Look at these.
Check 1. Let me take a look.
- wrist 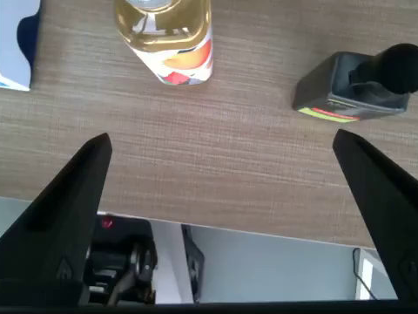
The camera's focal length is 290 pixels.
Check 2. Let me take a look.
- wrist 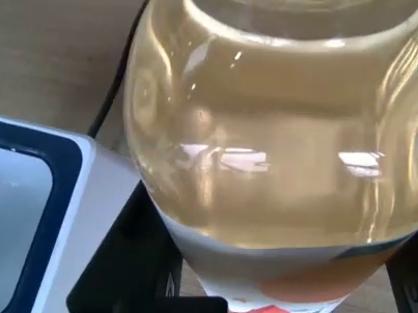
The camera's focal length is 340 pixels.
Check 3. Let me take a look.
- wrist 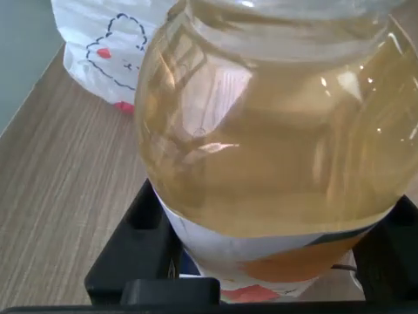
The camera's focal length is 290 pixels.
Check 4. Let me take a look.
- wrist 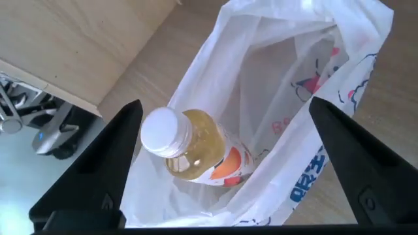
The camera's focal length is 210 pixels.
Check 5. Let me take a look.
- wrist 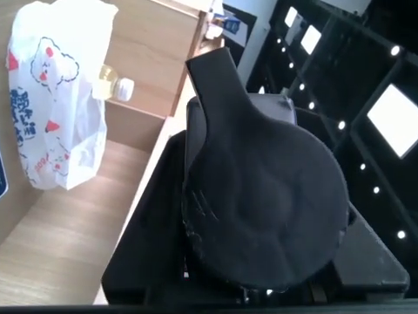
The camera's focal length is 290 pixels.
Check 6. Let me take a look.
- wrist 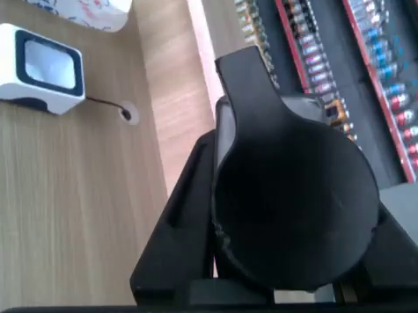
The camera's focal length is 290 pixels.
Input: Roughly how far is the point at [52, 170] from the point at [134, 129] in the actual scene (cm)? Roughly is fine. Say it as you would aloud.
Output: twenty-two centimetres
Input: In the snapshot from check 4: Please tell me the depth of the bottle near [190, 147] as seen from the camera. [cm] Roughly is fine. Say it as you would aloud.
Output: seventeen centimetres
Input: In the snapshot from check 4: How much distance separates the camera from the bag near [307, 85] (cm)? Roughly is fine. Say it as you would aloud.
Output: thirty-one centimetres
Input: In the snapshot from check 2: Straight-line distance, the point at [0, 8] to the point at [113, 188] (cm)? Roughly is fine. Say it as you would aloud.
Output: twenty-six centimetres
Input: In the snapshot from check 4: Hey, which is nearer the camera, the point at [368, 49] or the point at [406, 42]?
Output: the point at [368, 49]
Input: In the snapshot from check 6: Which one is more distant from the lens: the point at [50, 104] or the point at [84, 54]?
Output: the point at [84, 54]
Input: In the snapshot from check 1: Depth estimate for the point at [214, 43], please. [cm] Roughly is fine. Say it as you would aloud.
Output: thirty-one centimetres
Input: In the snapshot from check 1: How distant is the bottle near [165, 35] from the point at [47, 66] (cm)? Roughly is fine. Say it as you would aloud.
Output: twenty-one centimetres
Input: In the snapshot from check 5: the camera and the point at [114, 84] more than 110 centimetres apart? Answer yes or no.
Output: no
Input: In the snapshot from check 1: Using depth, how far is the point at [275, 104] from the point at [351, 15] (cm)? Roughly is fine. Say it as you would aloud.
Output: twelve centimetres
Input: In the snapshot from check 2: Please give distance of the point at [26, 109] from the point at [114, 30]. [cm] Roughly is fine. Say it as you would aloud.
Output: nine centimetres
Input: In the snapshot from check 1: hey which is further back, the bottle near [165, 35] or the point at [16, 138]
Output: the point at [16, 138]
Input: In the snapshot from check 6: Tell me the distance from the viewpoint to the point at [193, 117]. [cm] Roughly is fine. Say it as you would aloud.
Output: sixty-six centimetres
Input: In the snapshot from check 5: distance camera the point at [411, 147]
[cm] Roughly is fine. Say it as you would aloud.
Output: two hundred ninety-four centimetres
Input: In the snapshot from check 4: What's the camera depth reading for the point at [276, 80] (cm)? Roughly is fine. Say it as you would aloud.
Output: thirty-two centimetres
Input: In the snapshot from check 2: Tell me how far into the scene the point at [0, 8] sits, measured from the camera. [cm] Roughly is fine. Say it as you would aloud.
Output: thirty-two centimetres
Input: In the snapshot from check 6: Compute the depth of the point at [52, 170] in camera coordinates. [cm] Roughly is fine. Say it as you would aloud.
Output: forty-seven centimetres
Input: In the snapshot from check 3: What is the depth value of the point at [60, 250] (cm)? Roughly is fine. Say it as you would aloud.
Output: twenty-two centimetres
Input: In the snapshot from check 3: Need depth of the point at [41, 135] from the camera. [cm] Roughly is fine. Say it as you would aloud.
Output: twenty-seven centimetres
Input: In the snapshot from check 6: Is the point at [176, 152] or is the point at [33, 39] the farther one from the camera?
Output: the point at [176, 152]
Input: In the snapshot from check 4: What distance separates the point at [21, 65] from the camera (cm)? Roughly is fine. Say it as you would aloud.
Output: thirty-eight centimetres
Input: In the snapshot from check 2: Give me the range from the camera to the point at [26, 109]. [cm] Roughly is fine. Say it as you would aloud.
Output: twenty-six centimetres
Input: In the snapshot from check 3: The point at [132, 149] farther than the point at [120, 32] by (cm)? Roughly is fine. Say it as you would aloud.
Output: five centimetres
